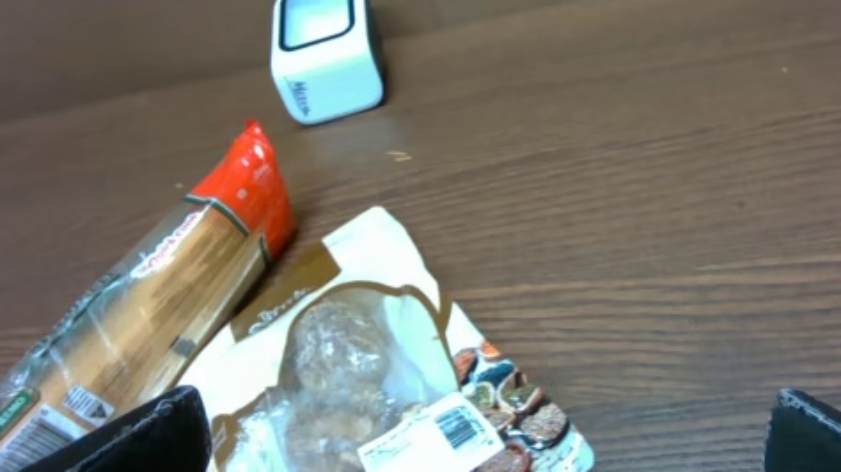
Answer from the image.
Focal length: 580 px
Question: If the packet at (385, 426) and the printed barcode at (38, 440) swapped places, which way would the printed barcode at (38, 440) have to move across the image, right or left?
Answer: Right.

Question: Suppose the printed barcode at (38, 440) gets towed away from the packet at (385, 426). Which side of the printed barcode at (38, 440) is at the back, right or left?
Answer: Right.

